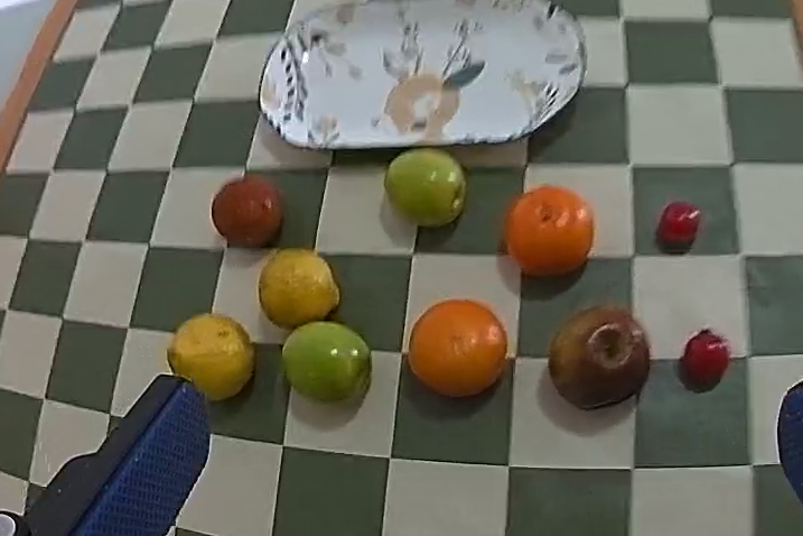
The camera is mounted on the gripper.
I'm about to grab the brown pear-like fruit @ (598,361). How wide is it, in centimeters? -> 6 cm
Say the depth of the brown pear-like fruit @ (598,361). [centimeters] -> 40 cm
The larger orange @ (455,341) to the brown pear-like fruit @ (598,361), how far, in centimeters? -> 9 cm
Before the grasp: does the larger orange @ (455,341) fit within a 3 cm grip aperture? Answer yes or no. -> No
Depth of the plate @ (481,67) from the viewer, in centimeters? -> 58 cm
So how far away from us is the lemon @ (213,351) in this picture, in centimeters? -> 44 cm
